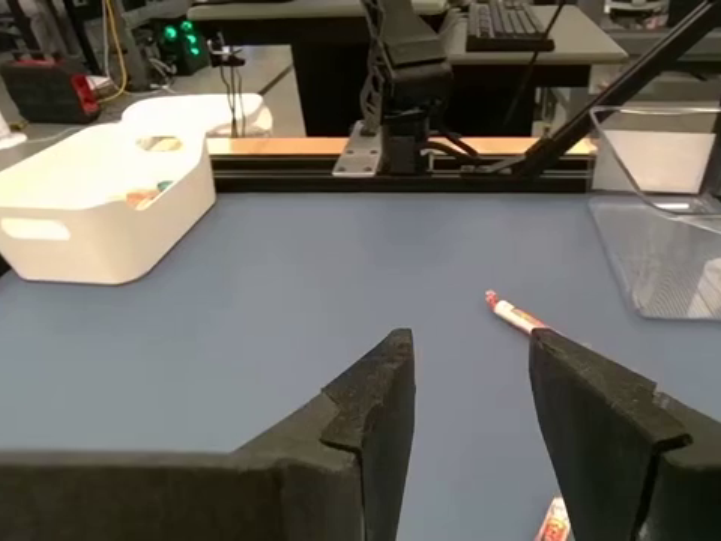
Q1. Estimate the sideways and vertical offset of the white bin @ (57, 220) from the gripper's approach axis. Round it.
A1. 31 centimeters left / 4 centimeters down.

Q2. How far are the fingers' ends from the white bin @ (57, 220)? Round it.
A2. About 42 centimeters.

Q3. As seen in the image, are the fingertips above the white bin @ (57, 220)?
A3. No.

